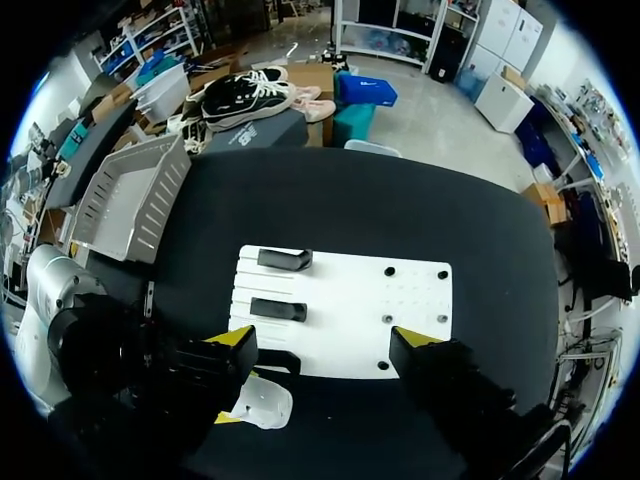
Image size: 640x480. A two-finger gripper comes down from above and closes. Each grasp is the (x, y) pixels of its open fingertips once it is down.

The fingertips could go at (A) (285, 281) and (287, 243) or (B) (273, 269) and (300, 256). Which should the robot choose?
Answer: A

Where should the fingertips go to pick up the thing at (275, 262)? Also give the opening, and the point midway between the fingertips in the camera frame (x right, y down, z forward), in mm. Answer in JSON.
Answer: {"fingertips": [[284, 279], [288, 247]], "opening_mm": 42, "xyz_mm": [-47, 15, 262]}

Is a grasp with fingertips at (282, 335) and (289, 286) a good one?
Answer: Yes

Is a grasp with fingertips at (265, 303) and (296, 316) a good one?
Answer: No

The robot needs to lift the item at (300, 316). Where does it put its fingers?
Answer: [[279, 327], [282, 292]]

